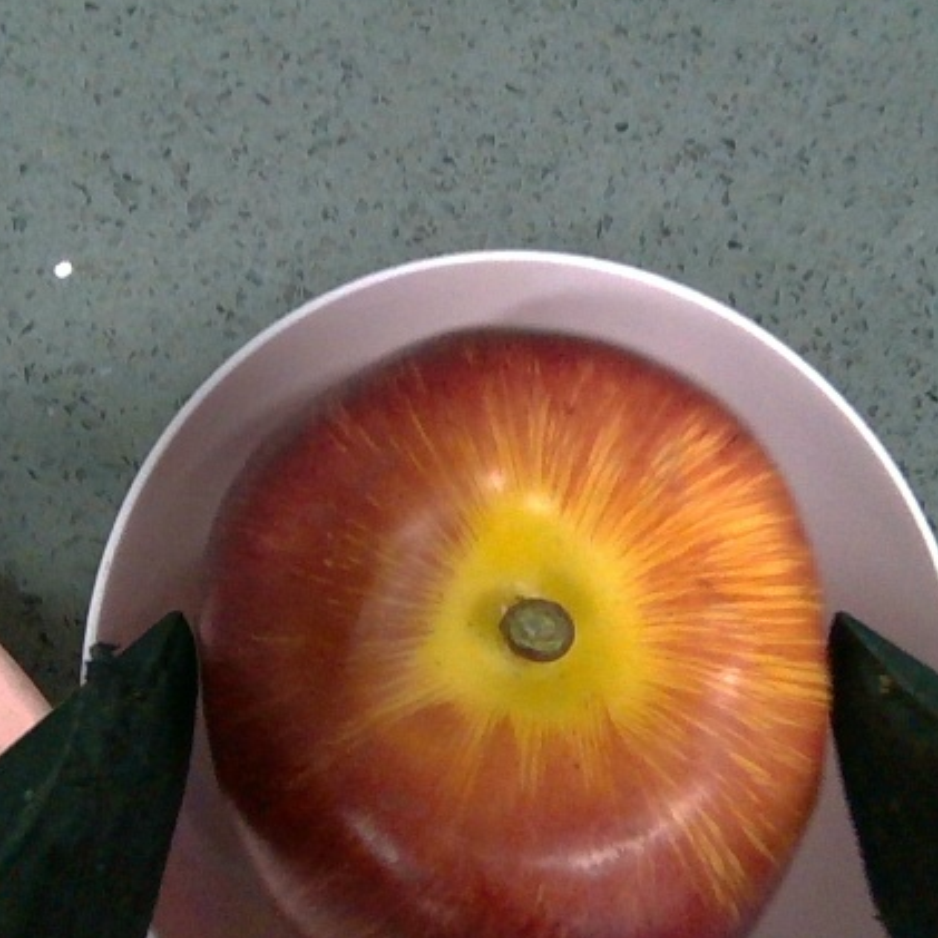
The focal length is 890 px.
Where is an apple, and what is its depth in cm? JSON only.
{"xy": [518, 649], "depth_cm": 8.5}
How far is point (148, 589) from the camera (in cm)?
11.0
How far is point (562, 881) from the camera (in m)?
0.081
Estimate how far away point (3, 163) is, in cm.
17.4
